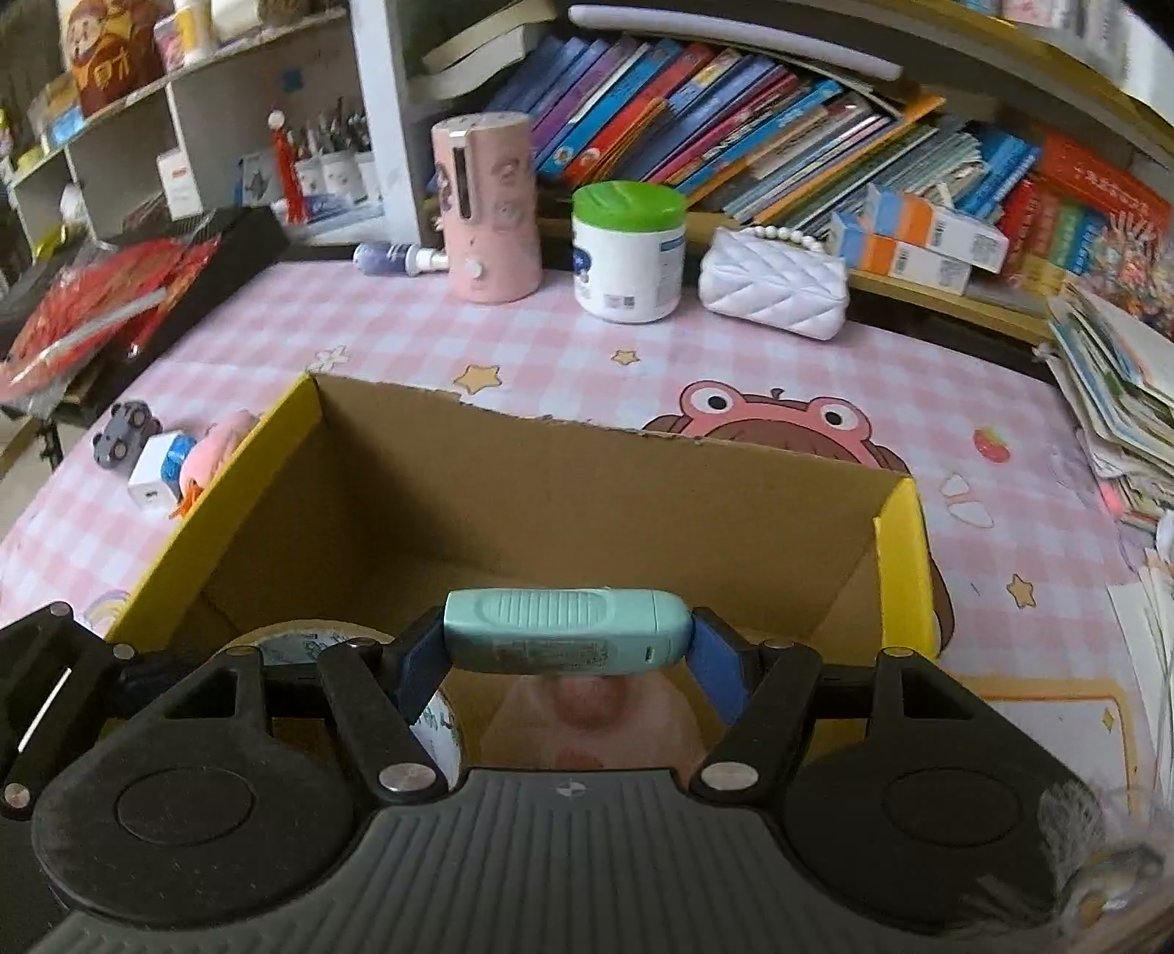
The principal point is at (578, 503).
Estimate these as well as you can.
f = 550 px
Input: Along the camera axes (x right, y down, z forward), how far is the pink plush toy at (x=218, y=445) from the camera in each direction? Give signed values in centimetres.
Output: (-20.6, -2.5, 27.8)
